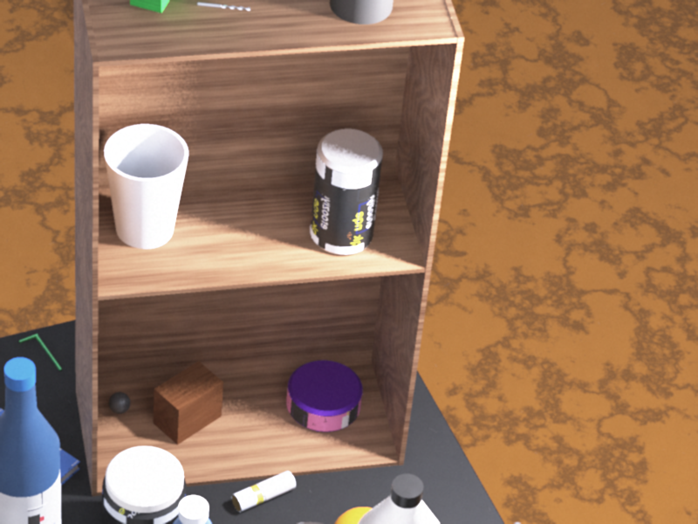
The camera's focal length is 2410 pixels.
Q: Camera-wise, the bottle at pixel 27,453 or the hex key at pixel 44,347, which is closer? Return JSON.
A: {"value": "bottle"}
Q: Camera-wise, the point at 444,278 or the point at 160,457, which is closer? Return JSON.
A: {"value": "point at 160,457"}
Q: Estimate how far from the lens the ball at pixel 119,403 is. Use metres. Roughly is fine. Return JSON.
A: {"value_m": 2.7}
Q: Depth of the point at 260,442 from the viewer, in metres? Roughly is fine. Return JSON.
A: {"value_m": 2.7}
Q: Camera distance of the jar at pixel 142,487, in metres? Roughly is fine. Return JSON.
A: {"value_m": 2.5}
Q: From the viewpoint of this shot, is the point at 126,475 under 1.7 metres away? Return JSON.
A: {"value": false}
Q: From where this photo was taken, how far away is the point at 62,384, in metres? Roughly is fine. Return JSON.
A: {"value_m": 2.7}
